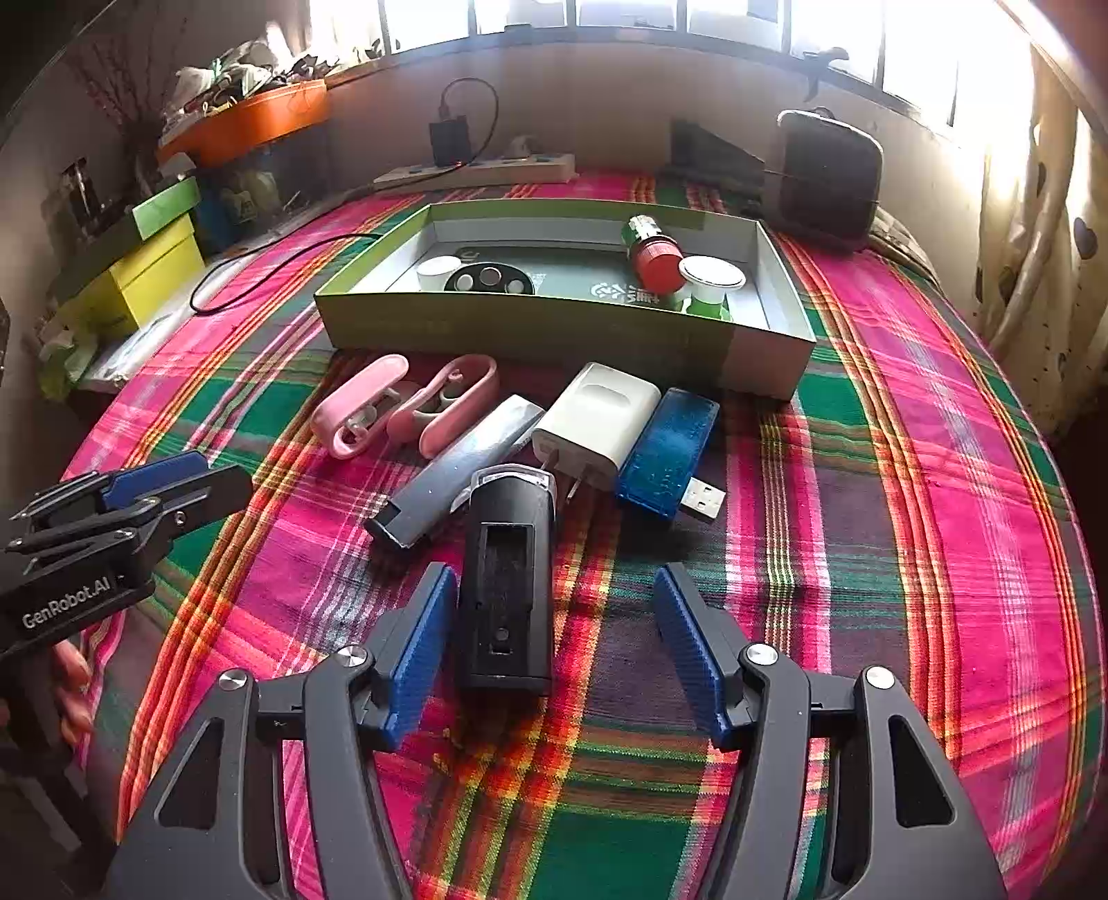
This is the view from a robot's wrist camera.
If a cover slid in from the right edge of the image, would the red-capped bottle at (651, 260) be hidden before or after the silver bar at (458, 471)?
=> Before.
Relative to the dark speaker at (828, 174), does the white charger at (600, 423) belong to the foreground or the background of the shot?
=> The foreground.
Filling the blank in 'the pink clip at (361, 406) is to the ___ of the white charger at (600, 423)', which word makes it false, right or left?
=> Right.
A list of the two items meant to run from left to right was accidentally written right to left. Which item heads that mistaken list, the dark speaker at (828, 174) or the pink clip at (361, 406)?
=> The dark speaker.
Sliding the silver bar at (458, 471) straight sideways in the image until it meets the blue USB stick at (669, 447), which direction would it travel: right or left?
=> Right.
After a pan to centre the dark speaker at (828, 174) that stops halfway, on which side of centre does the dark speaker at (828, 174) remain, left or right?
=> Right.
